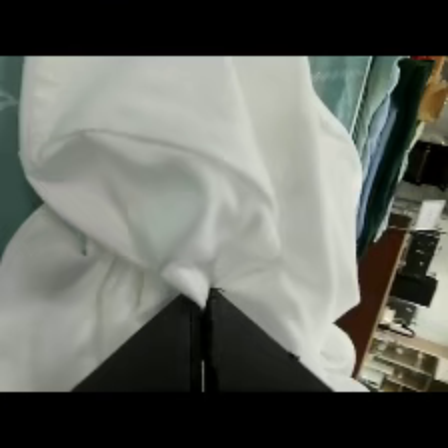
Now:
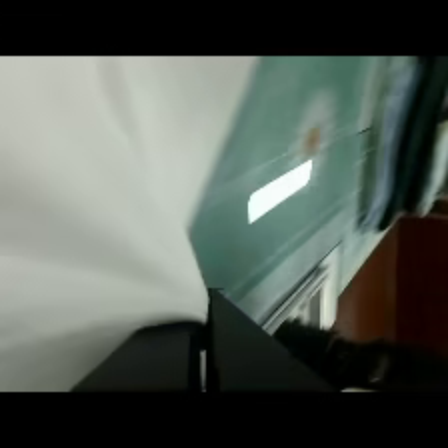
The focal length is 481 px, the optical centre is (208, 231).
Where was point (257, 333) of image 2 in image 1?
on the gripper
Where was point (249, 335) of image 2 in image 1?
on the gripper
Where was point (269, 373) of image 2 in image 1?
on the gripper
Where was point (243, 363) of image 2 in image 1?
on the gripper
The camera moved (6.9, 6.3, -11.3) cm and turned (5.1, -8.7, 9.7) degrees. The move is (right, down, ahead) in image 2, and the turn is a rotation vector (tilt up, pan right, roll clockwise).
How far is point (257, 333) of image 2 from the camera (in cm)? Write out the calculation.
In image 1: it moves with the camera, so can't triangulate
Depth ≈ 12.5 cm
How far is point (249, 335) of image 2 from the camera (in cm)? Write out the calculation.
In image 1: it moves with the camera, so can't triangulate
Depth ≈ 12.4 cm
